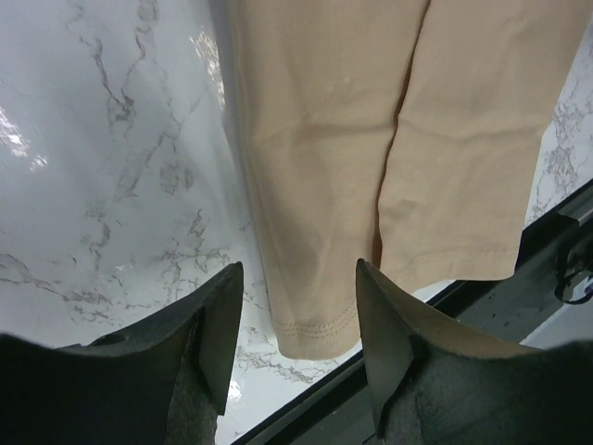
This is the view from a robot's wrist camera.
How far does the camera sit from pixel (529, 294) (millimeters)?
337mm

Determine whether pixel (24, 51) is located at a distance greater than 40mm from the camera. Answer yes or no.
yes

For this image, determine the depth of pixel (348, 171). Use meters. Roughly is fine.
0.17m

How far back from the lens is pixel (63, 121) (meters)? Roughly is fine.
0.11m

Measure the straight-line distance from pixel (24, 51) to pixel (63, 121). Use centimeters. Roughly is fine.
2cm

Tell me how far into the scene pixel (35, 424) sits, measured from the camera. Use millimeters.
40mm

